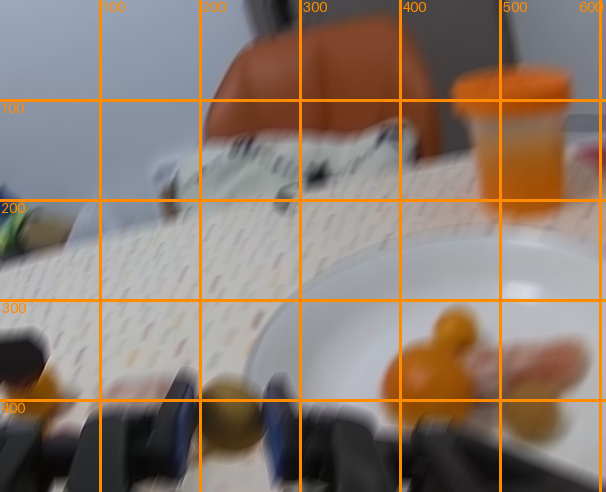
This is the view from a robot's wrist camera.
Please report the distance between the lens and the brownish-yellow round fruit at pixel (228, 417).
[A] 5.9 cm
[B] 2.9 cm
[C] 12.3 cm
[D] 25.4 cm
C
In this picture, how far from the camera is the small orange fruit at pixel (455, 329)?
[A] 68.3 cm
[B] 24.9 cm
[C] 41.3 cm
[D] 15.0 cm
B
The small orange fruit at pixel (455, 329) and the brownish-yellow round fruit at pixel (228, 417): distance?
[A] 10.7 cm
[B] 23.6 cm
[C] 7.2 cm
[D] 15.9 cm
D
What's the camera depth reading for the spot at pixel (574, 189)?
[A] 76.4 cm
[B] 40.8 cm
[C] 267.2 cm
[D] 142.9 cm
B
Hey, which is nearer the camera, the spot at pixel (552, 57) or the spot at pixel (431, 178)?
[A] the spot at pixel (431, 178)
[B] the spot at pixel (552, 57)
A
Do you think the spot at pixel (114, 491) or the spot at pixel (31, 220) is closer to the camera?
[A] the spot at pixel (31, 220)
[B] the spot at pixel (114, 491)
B
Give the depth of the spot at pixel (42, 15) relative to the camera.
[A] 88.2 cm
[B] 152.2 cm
B
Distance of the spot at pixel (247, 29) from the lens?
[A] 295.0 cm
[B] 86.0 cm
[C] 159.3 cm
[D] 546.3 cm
C
